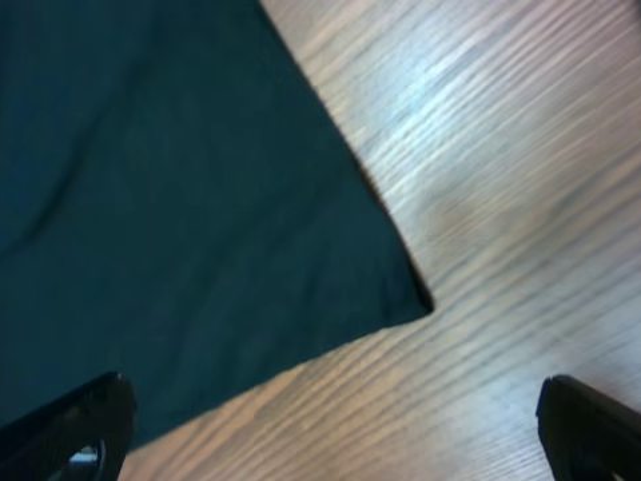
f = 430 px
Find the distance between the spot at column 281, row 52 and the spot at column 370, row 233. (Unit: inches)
4.9 in.
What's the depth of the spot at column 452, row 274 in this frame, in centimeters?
26.0 cm.
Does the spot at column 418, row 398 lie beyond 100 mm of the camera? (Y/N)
Y.
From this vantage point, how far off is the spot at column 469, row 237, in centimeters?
25.2 cm.
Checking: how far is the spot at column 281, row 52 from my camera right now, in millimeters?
269 mm.
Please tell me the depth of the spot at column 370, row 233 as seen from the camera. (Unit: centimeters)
27.3 cm.
